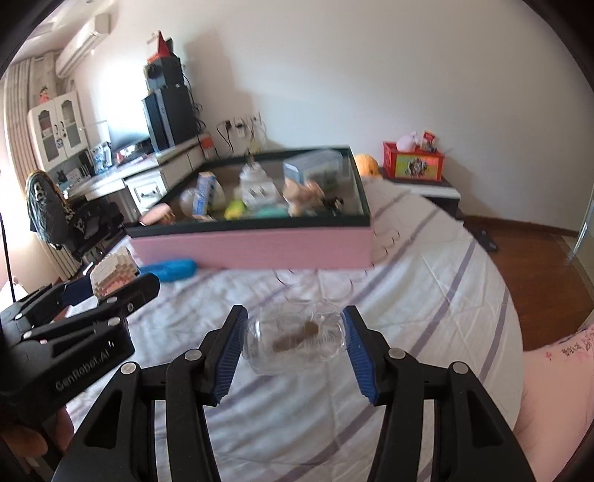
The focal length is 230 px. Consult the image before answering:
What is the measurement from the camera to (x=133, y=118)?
1089 millimetres

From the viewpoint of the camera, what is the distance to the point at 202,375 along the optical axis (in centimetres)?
6.7

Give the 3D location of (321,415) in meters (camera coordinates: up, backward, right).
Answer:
(-0.099, -0.114, 0.018)

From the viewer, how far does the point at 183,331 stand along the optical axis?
0.176 metres

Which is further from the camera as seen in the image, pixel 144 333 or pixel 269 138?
pixel 269 138

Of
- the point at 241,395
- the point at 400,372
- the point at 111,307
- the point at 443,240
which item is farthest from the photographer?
the point at 443,240

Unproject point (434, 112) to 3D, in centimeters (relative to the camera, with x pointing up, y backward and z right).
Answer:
(83.5, -96.8, 83.7)

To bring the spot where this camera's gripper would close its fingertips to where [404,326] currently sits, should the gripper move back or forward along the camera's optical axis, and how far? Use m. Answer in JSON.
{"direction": "forward", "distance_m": 0.023}

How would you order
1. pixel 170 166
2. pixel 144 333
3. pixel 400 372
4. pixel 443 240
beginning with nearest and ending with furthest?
pixel 400 372 → pixel 144 333 → pixel 443 240 → pixel 170 166

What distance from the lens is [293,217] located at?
7.46 inches

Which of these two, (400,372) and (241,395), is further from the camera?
(241,395)

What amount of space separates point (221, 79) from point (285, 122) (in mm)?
504

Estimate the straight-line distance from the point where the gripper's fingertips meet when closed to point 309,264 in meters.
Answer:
0.092

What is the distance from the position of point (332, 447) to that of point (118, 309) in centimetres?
14.4

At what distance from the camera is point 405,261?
205 millimetres

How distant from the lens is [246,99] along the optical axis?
1.123 metres

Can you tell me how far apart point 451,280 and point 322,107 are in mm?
1263

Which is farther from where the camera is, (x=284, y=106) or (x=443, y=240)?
(x=284, y=106)

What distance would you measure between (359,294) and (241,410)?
0.129m

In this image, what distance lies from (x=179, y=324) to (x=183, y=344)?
2.4 centimetres

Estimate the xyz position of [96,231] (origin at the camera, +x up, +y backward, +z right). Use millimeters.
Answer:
(170, -1236, -1464)

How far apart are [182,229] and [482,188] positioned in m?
1.803

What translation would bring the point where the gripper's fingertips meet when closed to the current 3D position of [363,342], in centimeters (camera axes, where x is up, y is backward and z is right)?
(0.2, 4.7, 2.7)

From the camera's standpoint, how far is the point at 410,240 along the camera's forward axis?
0.749 feet

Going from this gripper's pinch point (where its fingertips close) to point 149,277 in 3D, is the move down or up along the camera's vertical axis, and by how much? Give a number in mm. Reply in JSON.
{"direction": "up", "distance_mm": 20}

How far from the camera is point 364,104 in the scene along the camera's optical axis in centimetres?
104.7

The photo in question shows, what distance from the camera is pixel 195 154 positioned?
118.2cm
